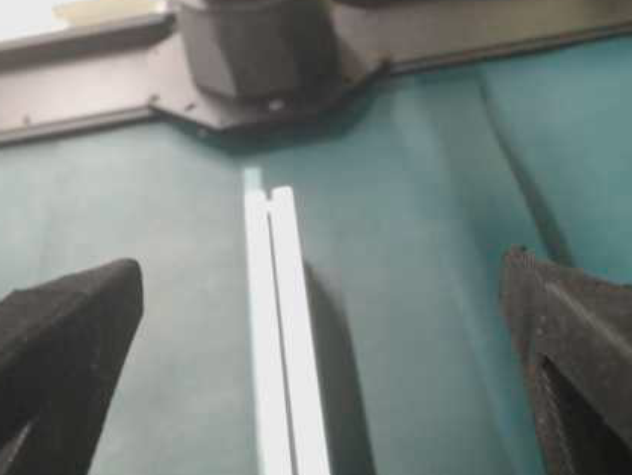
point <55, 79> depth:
886 mm
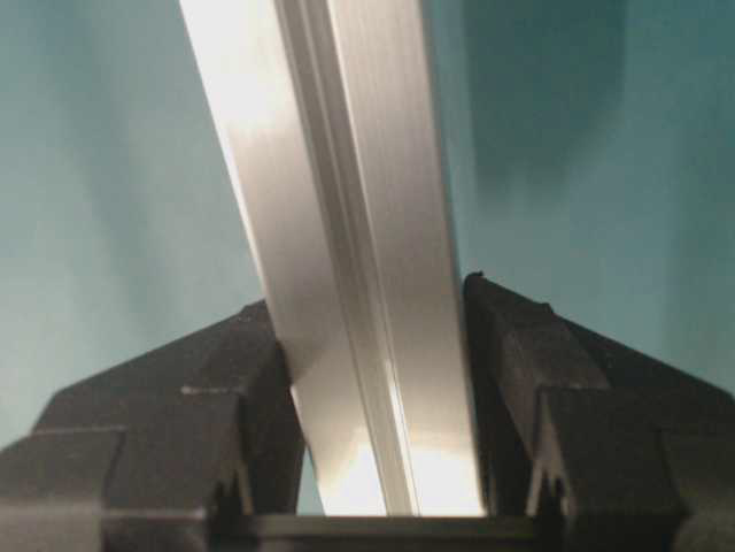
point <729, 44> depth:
207 mm
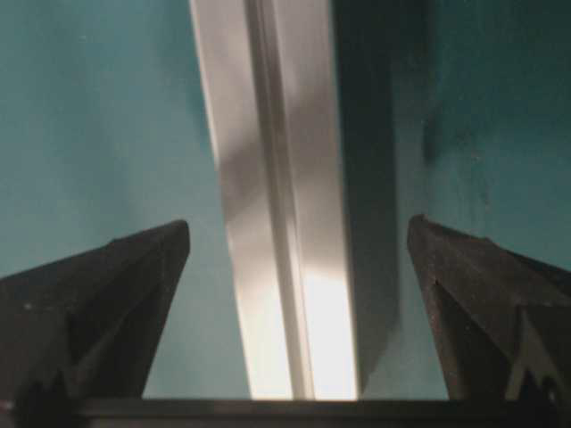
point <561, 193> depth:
172 mm
